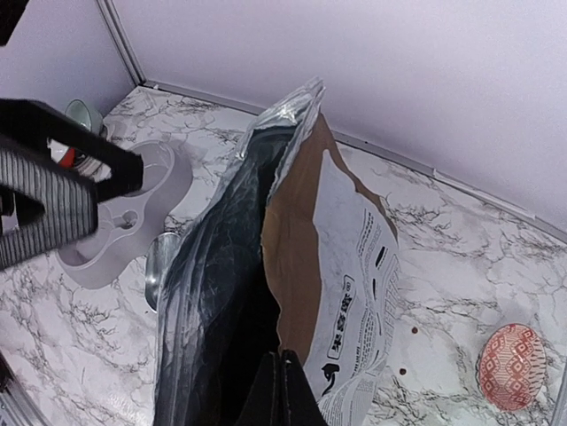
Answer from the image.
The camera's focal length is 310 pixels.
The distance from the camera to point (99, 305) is 17 in.
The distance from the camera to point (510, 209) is 18 in.
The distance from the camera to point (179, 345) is 3 in.
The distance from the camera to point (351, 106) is 21 in.
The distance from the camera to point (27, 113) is 4 in.
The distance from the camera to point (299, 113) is 6 in.
